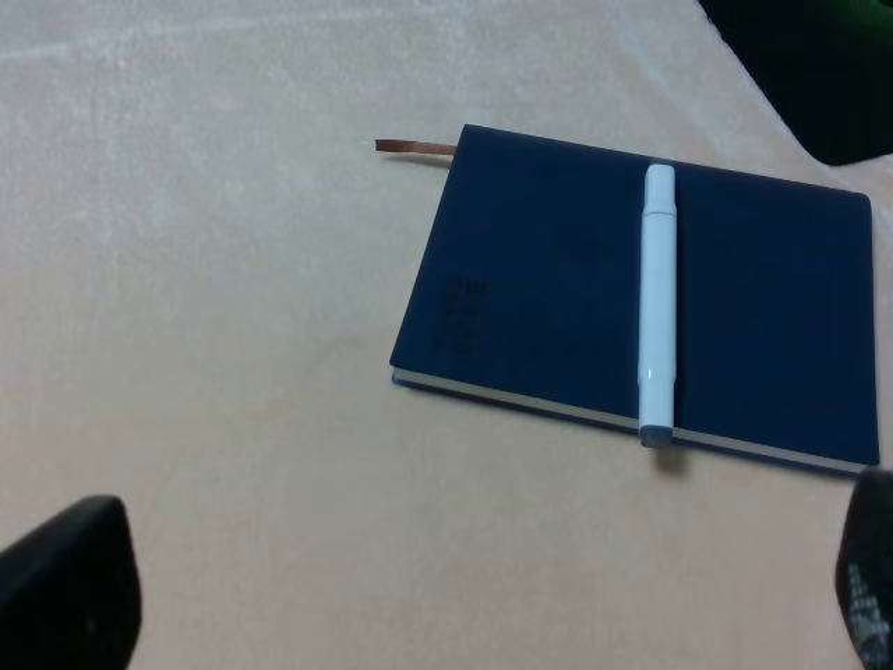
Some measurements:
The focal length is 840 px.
Is the closest approach of the TCP's axis to the notebook at pixel column 544, row 279 within 31mm?
Nope
How far is the notebook at pixel column 544, row 279 in front of your fingers, counting only the direction they point in mm?
Roughly 271mm ahead of the tips.
